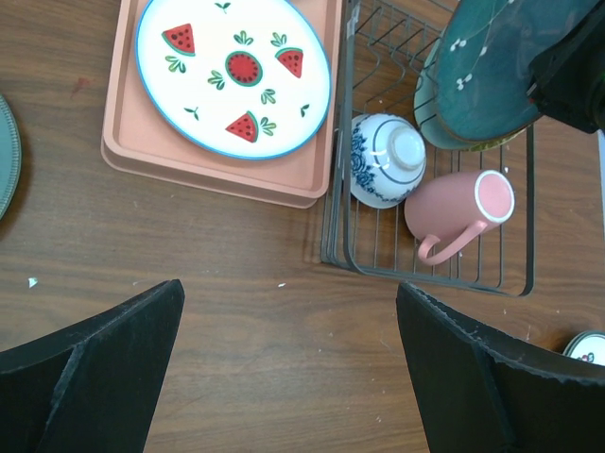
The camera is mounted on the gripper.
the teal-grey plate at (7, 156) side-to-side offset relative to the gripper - Left by 24.6 centimeters.
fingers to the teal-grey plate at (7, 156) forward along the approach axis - 17.3 centimeters.
